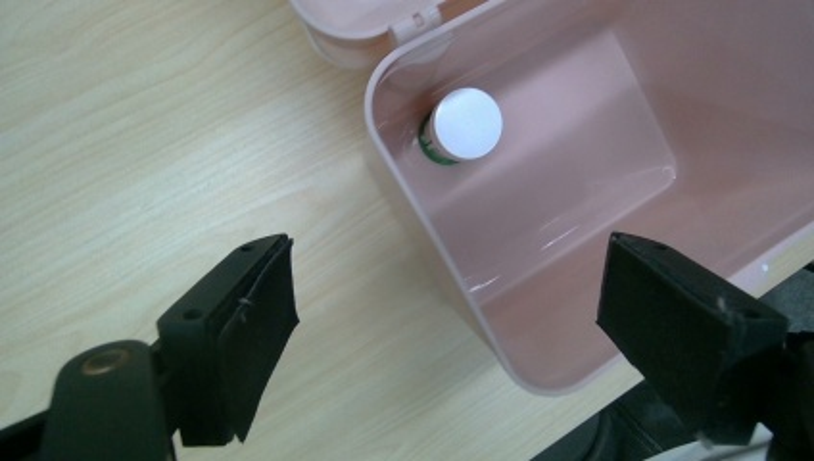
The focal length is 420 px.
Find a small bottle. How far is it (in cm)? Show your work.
Position in the image: (461, 129)
Opposite edges: (437, 105), (486, 154)
Size in the image = √((486 − 437)² + (154 − 105)²) = 69 px
True size ≈ 3.9 cm
Distance from the camera = focal length × true size / size in the image = 420 × 3.9 / 69 = 23.7 cm
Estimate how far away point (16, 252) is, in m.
0.254
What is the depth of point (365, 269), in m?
0.288
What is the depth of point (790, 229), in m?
0.194
